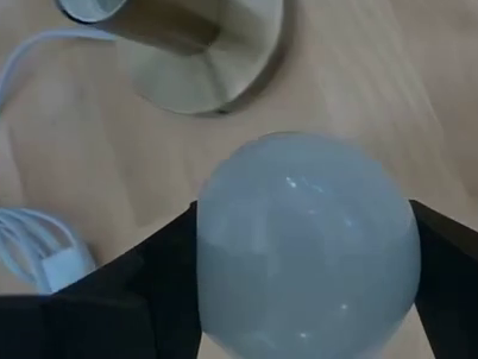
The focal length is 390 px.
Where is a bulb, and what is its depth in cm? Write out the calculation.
Pixel: (308, 250)
Edge pixels: (197, 246), (419, 246)
Span in pixels = 419 - 197 = 222 px
Real span ≈ 4.9 cm
Distance = focal length × real span / span in pixels = 390 × 4.9 / 222 = 8.6 cm
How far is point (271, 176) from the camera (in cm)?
8.5
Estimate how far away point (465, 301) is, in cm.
7.2
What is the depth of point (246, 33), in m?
0.192
